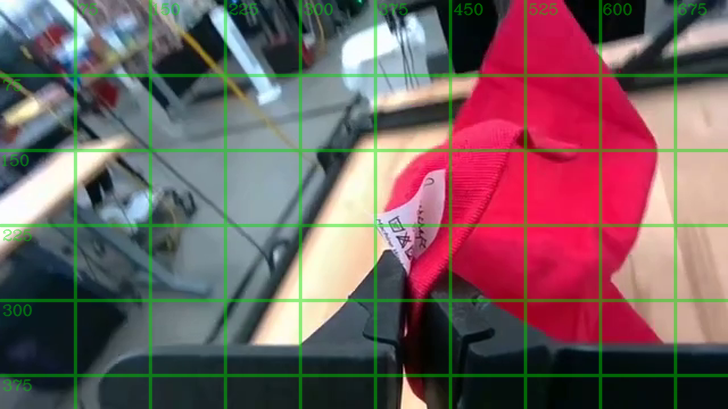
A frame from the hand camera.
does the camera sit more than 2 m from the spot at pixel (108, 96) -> yes
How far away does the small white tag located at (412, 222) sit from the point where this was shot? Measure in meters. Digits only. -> 0.10
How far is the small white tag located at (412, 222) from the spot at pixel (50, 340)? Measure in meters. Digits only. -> 2.49
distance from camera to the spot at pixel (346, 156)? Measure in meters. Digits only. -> 0.84
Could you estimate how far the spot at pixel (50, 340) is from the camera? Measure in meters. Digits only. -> 1.85
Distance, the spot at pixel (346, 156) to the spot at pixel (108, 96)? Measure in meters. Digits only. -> 4.74
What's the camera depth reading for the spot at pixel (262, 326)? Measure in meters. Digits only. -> 0.60
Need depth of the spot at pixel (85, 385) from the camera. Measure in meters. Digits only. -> 1.93
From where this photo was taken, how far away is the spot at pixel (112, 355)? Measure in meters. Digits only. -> 2.02
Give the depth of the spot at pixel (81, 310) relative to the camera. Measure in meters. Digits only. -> 1.98
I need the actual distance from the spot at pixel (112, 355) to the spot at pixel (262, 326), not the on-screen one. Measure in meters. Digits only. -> 1.99
